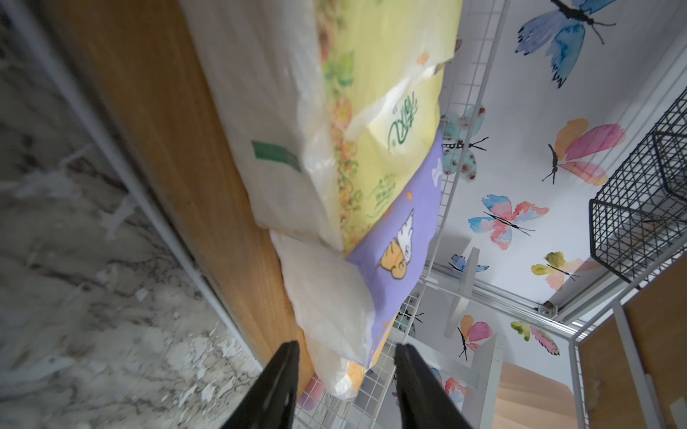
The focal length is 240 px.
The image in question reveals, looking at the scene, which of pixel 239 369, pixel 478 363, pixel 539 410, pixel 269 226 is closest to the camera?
pixel 269 226

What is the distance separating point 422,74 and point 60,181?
0.394 ft

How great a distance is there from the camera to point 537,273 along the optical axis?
56.9cm

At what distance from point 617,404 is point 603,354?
0.136 ft

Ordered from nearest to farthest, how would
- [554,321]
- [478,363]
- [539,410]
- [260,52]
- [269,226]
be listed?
[260,52] → [269,226] → [539,410] → [478,363] → [554,321]

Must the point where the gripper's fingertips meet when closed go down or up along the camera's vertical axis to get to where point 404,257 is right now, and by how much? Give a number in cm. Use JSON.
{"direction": "up", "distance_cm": 3.2}

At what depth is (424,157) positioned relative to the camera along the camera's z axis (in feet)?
0.441

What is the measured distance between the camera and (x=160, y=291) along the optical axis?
0.093 metres

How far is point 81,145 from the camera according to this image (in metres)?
0.063

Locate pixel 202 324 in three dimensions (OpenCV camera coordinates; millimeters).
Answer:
(-70, 48, 116)

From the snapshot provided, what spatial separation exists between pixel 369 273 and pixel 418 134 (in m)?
0.071

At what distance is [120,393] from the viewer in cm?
9.2

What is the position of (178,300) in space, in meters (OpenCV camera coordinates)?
(-0.071, 0.032, 0.101)

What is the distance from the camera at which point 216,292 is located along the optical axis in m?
0.107

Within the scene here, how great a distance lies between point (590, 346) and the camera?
23.5 cm

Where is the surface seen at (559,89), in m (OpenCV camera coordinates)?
(0.306, -0.174, 0.346)

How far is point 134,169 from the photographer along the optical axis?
7.0 centimetres

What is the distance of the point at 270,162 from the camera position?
76 millimetres

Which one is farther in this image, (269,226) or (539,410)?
(539,410)

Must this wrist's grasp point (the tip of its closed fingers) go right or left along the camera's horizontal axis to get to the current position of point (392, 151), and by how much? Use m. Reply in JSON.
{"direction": "right", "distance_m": 0.018}

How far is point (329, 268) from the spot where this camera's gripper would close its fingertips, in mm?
32

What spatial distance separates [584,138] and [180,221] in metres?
0.521

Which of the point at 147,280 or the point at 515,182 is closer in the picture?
the point at 147,280

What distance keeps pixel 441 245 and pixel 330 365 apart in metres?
0.551

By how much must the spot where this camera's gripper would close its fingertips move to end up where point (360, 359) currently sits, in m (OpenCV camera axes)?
(0.008, 0.025, 0.043)

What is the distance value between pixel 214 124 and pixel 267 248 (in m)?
0.061

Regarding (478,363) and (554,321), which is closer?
(478,363)
